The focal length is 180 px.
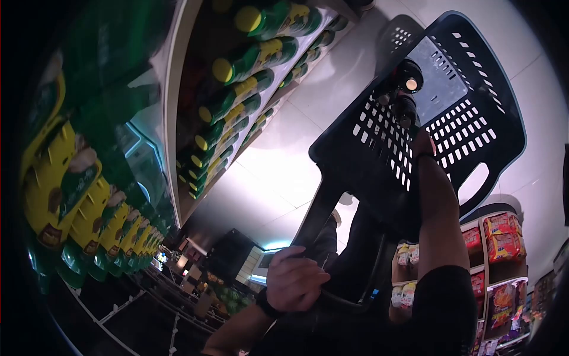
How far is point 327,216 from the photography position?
33.5cm

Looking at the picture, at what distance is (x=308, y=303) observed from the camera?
25.2 centimetres

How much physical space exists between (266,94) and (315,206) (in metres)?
0.347

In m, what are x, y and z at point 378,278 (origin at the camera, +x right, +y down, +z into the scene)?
(0.180, 0.215, 0.354)

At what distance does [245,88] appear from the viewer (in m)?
0.342

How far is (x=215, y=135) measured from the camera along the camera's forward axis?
374 millimetres

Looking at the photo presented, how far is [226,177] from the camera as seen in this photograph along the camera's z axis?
1.947 metres

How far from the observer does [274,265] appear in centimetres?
27.4

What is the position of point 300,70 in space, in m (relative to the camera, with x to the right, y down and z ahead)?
(0.003, -0.449, 0.628)

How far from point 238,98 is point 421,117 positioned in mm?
753

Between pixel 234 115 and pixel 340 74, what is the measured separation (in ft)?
1.985

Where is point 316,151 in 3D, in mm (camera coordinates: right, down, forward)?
(32, -63, 355)

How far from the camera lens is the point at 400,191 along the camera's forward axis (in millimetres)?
471

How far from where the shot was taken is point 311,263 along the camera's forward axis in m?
0.264

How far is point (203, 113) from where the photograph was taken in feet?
0.975
